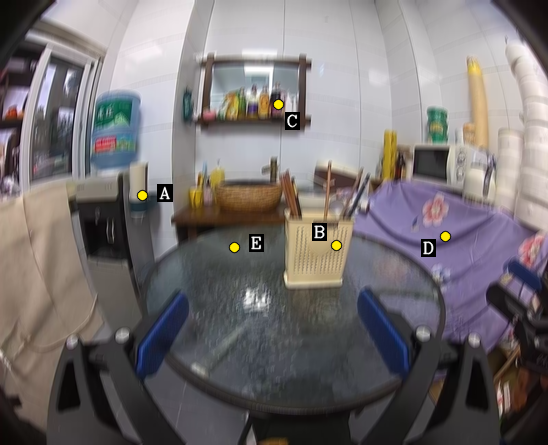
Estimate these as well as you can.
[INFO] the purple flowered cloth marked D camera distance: 65.5 cm.
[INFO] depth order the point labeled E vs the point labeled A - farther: The point labeled A.
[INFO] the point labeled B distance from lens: 42.0 cm.
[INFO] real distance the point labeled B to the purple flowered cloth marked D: 62.6 cm.
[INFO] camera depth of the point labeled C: 115.3 cm.
